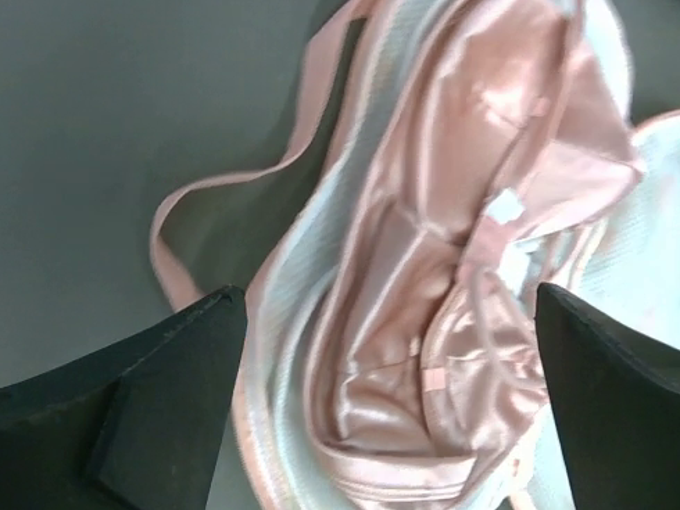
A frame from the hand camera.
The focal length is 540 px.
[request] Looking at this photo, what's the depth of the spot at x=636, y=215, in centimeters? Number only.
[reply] 31.1
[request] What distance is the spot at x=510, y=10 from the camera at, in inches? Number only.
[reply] 9.1
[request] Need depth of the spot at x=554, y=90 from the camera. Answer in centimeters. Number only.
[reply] 24.8
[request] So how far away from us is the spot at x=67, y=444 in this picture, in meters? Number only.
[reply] 0.071
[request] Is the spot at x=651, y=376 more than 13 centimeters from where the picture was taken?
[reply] no
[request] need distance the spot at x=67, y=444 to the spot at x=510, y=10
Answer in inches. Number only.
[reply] 9.3
